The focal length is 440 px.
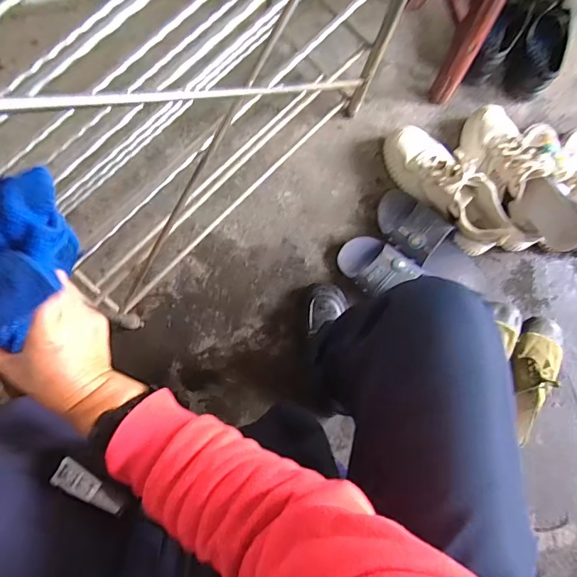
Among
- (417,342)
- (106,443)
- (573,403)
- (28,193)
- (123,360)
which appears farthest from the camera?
(573,403)

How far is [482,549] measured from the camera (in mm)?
337

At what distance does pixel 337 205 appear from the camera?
33.59 inches

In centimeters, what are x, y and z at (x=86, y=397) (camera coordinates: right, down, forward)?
(-16.5, 8.9, 35.8)

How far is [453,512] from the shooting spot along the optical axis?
1.119ft

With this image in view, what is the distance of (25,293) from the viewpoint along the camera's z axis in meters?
0.295

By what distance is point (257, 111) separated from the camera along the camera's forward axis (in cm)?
86.8

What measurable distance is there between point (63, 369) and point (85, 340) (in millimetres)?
28

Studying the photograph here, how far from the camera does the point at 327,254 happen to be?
84.1 cm

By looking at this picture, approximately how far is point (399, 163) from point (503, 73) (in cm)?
32.5

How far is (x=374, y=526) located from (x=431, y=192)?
26.14 inches

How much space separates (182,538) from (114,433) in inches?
3.68

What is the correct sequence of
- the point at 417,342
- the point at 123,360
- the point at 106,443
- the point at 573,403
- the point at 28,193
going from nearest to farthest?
1. the point at 28,193
2. the point at 106,443
3. the point at 417,342
4. the point at 123,360
5. the point at 573,403

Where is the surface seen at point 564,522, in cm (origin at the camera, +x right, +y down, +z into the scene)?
(52.4, 44.4, 83.1)

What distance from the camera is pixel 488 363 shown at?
0.380 metres

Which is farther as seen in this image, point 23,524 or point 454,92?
point 454,92

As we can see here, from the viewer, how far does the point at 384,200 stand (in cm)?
84.6

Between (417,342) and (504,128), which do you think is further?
(504,128)

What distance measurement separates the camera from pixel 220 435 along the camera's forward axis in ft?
1.160

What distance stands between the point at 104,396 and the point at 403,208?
64.8 centimetres

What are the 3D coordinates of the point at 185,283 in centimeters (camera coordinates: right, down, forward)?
(-19.0, -1.0, 80.3)

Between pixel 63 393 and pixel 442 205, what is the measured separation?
67.0 centimetres
